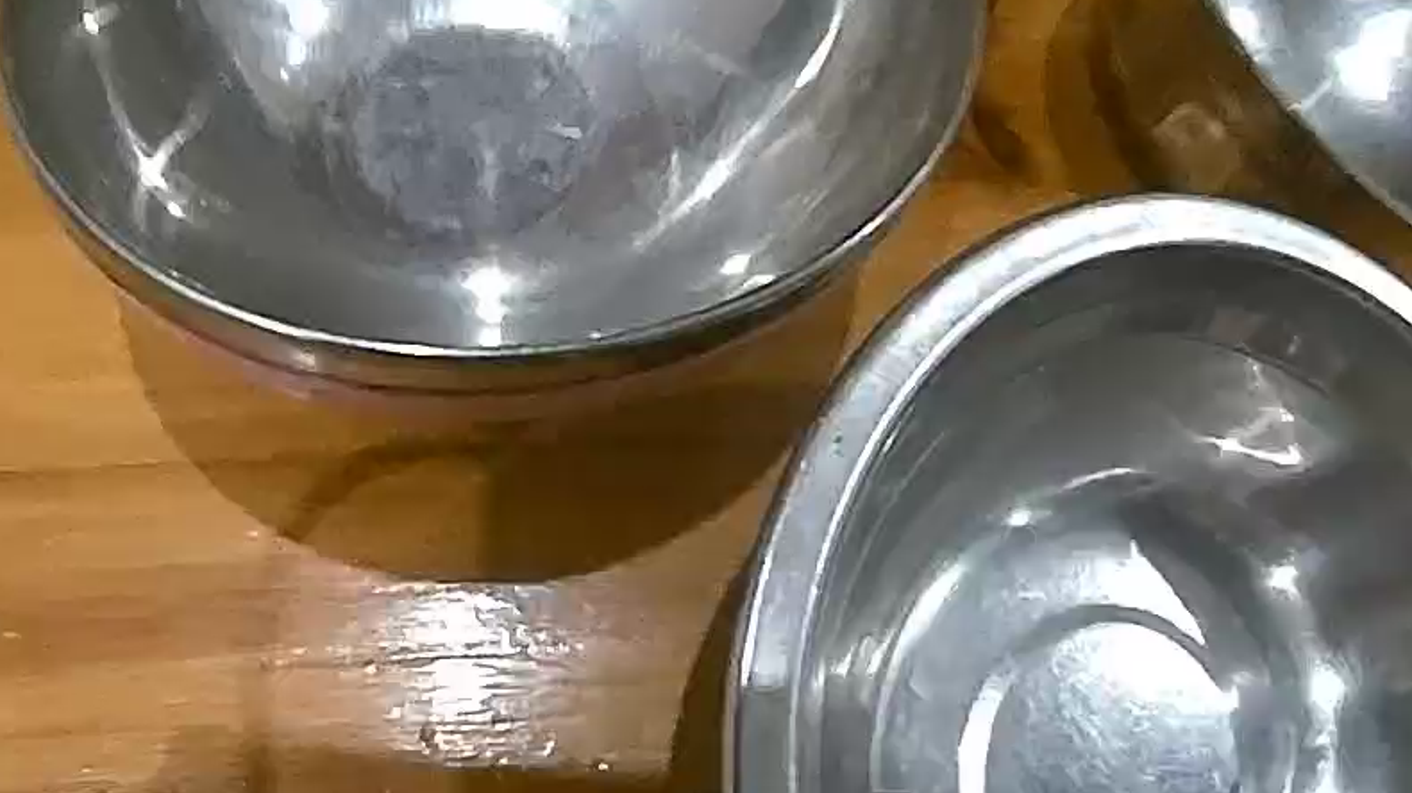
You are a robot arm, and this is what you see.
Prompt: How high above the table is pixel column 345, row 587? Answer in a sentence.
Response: Its height is 0.000 meters.

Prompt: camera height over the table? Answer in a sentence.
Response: It's 0.160 meters up.

